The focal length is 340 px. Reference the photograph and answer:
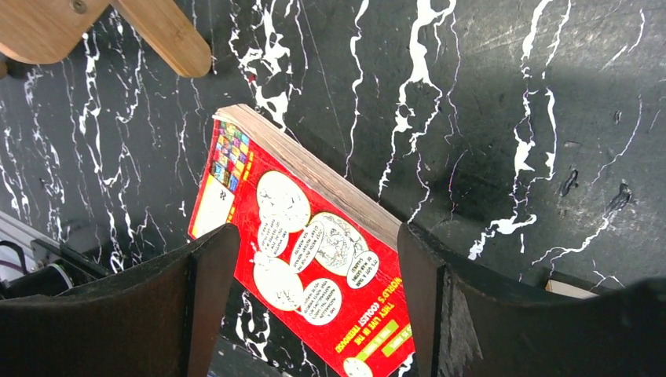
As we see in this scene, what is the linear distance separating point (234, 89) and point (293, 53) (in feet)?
0.19

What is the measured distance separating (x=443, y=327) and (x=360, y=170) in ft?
0.45

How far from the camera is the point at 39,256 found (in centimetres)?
52.2

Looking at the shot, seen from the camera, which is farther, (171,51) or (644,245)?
(171,51)

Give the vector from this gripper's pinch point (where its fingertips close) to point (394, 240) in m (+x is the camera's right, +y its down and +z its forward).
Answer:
(0.043, 0.011, 0.049)

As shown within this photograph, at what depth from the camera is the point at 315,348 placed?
0.855 feet

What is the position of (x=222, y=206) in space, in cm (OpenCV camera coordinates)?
(-8.5, 1.1, 26.2)

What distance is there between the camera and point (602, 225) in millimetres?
164

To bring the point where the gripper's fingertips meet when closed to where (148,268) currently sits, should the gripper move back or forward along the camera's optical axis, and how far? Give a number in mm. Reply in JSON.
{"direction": "back", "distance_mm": 57}

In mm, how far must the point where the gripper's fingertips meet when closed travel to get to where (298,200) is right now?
75

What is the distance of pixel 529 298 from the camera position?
6.6 centimetres

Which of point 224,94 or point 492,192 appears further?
point 224,94

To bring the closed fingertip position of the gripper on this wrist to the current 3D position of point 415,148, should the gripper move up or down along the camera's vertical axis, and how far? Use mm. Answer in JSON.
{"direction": "up", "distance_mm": 43}

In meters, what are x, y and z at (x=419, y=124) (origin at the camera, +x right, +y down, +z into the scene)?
(0.049, -0.038, 0.192)

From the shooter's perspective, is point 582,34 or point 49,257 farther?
point 49,257

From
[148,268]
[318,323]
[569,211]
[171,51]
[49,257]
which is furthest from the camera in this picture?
[49,257]

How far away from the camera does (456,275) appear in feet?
0.28

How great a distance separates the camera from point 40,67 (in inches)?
14.49

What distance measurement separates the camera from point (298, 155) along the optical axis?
0.729 feet

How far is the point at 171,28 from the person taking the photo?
0.22 meters

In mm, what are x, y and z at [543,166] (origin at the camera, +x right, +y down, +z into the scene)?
(105, -13, 169)

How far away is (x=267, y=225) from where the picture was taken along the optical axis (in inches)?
9.64

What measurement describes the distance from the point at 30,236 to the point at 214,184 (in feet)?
1.55

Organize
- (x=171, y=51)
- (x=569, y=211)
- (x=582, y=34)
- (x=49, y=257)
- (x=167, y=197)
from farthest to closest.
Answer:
1. (x=49, y=257)
2. (x=167, y=197)
3. (x=171, y=51)
4. (x=569, y=211)
5. (x=582, y=34)

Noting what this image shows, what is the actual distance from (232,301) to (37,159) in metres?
0.34

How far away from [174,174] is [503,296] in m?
0.30

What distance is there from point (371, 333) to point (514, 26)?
196mm
